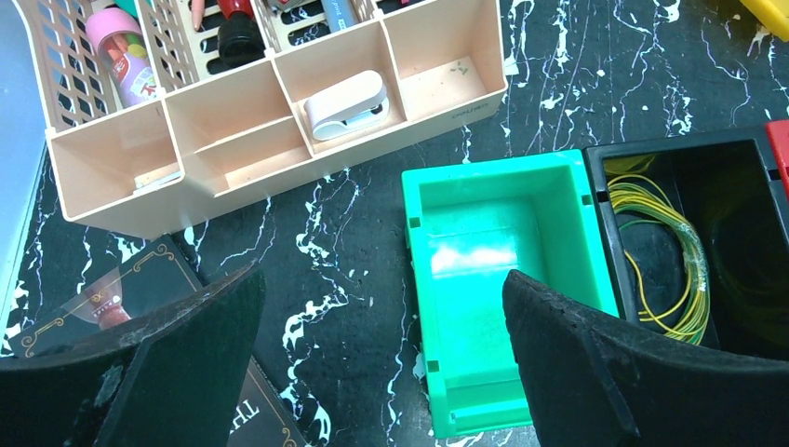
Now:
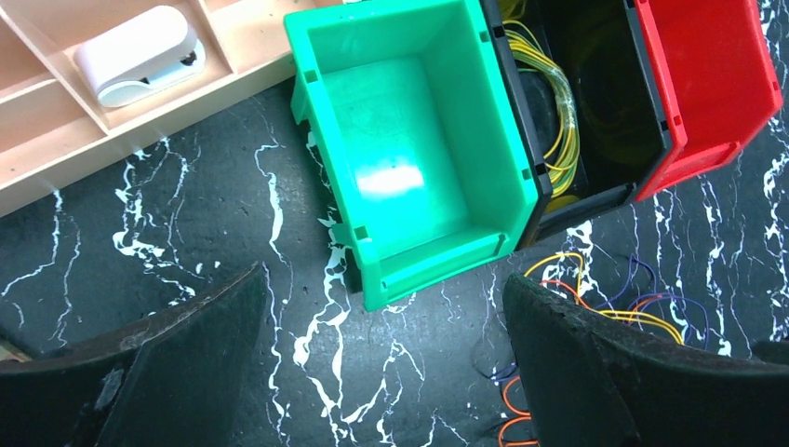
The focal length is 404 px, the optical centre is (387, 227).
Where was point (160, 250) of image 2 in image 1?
[326, 253]
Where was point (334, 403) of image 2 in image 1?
hidden
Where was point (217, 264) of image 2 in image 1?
[365, 273]
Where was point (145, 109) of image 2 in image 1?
[340, 143]
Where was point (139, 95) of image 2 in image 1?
[338, 133]
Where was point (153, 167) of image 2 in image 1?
[334, 189]
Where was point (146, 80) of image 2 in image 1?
[345, 122]
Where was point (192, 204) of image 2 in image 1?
[356, 221]
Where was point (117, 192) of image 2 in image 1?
[306, 204]
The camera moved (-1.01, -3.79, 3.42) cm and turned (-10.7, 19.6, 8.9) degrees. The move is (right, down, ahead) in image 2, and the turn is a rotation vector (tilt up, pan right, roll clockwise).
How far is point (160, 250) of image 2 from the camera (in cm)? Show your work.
Match in image 1: (326, 253)
Lens distortion: small
With the camera's turn undone = (326, 253) rotated by (10.7, -19.6, -8.9) degrees = (170, 197)
Parallax in y = 197 - 250 = -53 px
Pixels from centre = 197 - 227 = -30 px
Depth = (focal length * move down - pixels from centre * move ahead) / parallax = (404 * (-3.79) - (-30) * 3.42) / (-53) = (-1531.16 - (-102.6)) / (-53) = -1428.56 / (-53) = 27.0 cm
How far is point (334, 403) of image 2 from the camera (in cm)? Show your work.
Match in image 1: hidden, so can't triangulate
Depth by eye ~ 29.8 cm
